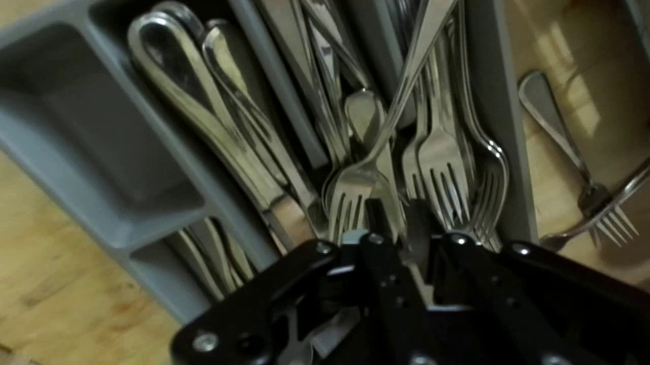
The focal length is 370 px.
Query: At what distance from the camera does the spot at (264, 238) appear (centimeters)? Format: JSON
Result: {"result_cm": 26.3}
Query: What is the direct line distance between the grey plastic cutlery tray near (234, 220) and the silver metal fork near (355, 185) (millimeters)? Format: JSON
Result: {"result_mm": 80}
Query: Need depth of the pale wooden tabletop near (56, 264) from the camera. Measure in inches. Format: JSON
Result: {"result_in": 10.5}
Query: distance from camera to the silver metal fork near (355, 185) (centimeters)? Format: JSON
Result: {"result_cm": 24.4}
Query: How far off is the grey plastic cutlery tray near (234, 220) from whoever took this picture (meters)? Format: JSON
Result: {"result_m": 0.228}
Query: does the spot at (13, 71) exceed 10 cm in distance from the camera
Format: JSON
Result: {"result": true}
